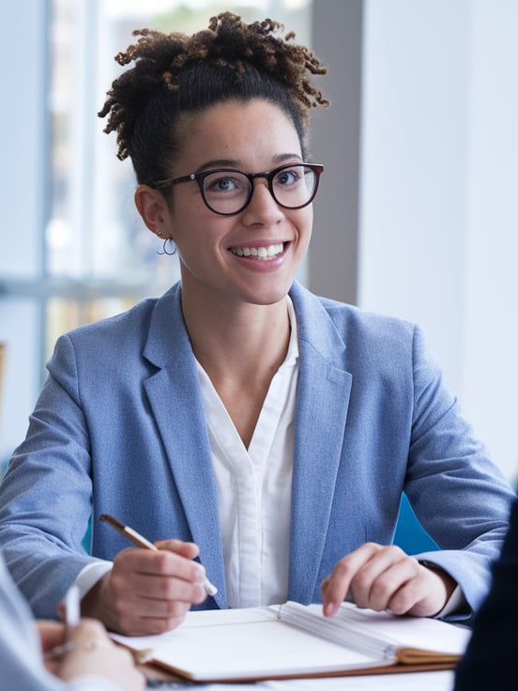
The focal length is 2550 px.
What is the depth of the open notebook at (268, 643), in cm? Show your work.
Opposite edges: (131, 650), (468, 630)
Actual span ~ 26.5 cm
Apparent span = sqrt((468 - 131)**2 + (650 - 630)**2) = 338 px
Depth = focal length * actual span / apparent span = 2550 * 26.5 / 338 = 199.9 cm
